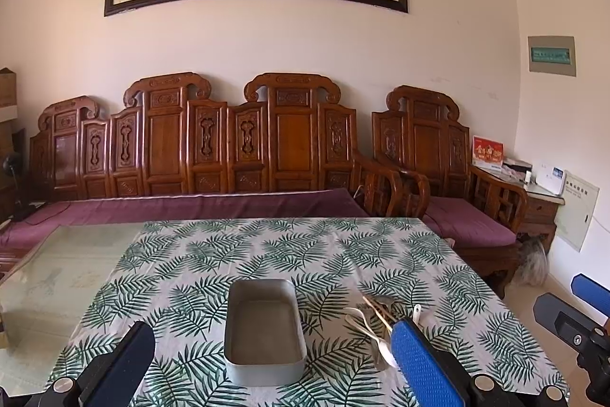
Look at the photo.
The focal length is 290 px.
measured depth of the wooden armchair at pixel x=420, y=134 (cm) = 147.7
